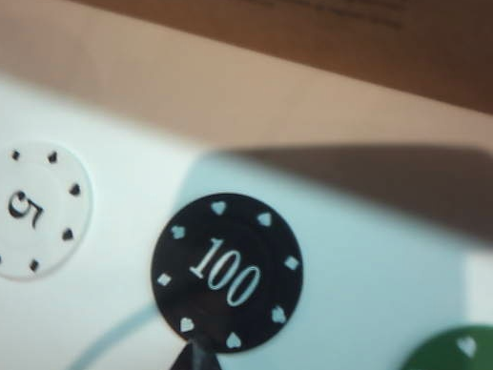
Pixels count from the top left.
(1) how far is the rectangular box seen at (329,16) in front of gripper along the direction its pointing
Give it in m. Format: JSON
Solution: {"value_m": 0.038}
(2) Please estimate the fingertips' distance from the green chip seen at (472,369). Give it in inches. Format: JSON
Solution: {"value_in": 2.3}
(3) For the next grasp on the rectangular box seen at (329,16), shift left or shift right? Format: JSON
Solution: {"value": "right"}
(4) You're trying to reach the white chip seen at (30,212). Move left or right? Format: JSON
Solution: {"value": "left"}
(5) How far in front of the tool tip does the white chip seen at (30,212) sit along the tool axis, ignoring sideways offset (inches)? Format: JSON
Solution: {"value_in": 1.5}
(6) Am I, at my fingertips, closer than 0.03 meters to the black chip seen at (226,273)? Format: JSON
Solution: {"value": true}
